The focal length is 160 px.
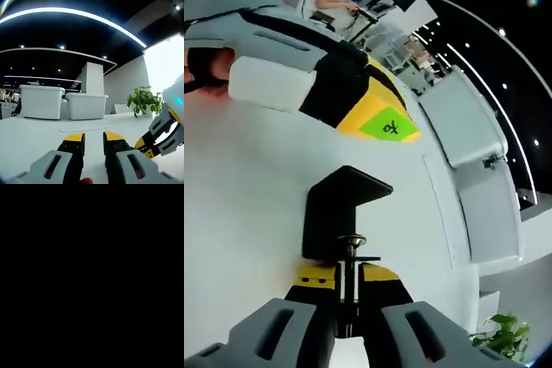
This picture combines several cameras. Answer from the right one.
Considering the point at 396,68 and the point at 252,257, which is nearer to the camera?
the point at 252,257

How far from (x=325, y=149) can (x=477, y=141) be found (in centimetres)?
60.8

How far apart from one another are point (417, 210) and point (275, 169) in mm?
219

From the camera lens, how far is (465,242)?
1.639 feet

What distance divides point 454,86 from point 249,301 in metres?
0.825

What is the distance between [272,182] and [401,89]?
61.1cm

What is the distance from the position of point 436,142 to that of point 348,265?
2.036ft

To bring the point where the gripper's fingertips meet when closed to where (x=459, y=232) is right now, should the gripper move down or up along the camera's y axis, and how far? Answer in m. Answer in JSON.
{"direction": "down", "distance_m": 0.100}

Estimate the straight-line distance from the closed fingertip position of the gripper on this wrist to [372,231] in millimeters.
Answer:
37

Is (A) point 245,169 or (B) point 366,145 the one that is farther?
(B) point 366,145

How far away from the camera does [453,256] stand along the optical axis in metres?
0.349

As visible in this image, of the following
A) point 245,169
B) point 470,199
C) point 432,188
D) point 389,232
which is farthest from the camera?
point 470,199

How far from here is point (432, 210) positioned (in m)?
0.309

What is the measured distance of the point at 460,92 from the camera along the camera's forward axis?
521 millimetres

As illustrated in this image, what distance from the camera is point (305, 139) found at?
0.140 meters

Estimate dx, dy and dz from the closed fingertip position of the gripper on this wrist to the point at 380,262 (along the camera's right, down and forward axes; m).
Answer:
(0.016, 0.027, 0.029)

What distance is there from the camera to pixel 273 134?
11.6 centimetres

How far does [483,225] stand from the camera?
20.17 inches

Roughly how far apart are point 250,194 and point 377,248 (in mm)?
130

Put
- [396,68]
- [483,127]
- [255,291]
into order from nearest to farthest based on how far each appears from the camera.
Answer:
1. [255,291]
2. [483,127]
3. [396,68]

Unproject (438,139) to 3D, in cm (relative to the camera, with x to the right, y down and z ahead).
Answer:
(32.2, -20.2, 67.1)

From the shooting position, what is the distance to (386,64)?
2.642m

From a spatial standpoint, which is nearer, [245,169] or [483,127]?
[245,169]

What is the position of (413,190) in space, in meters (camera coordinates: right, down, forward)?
(0.078, 0.011, 0.270)

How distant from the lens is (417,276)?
0.653 feet

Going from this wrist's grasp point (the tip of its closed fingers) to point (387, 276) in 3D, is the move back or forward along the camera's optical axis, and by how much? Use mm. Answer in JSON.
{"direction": "back", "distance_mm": 49}

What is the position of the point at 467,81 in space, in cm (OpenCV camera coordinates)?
(43.0, -42.4, 48.4)
